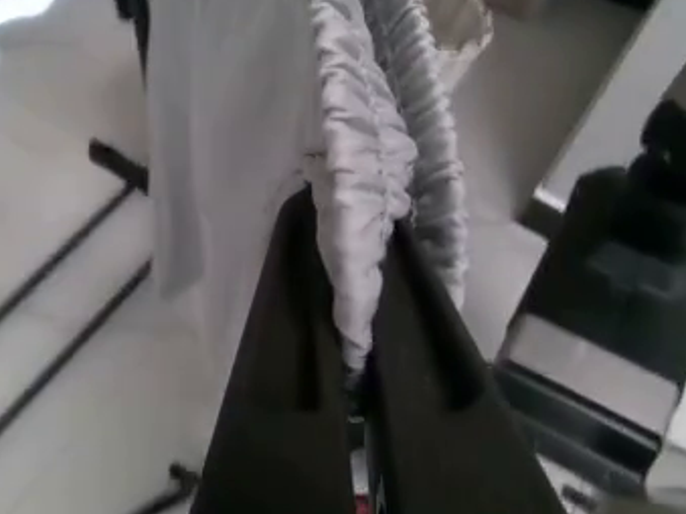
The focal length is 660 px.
Between the surface at (589,75) and the surface at (94,423), the one that comes first in depth is the surface at (94,423).
Straight-line distance, the surface at (71,359) to the surface at (100,47): 75.4 cm.
Relative to the camera, the surface at (100,47) sits at a depth of 143.1 cm.
